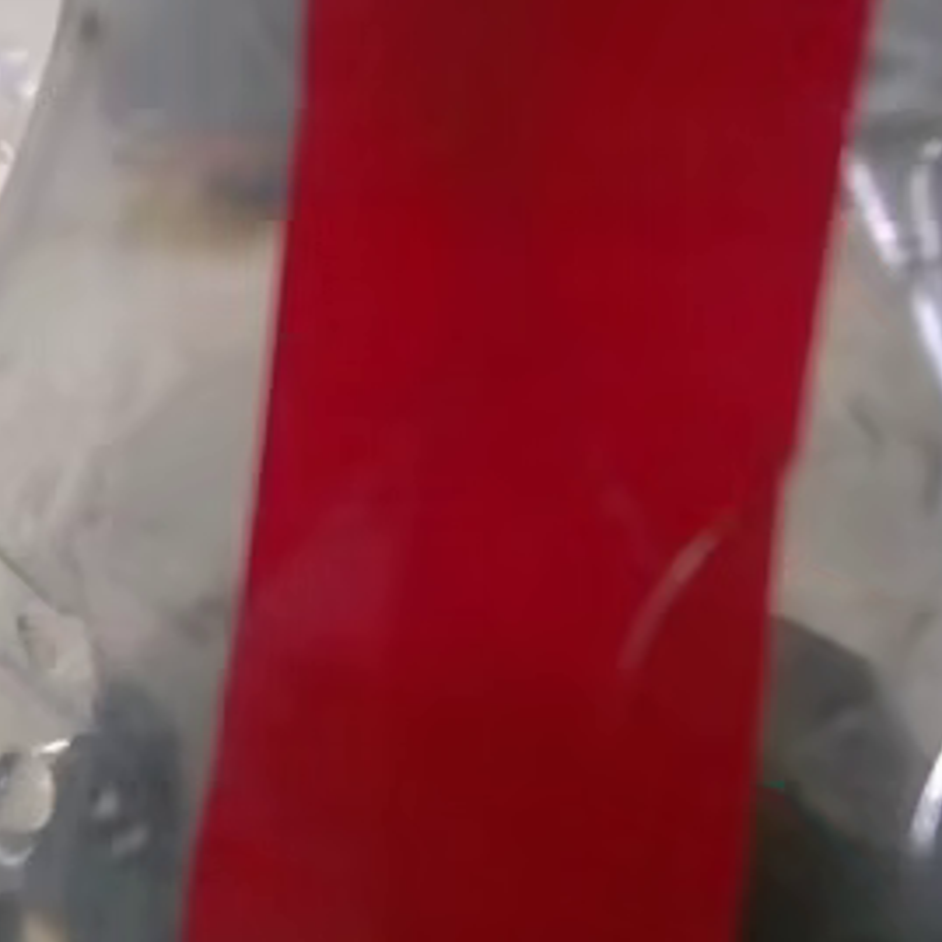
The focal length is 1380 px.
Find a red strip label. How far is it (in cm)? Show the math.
Pixel: (530, 506)
Edges: (257, 505), (772, 563)
Span in pixels = sqrt((772 - 257)^2 + (563 - 505)^2) = 518 px
True span ≈ 2.3 cm
Depth = focal length * true span / span in pixels = 1380 * 2.3 / 518 = 6.1 cm
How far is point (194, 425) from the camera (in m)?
0.11
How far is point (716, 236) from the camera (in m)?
0.06
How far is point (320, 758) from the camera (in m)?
0.06
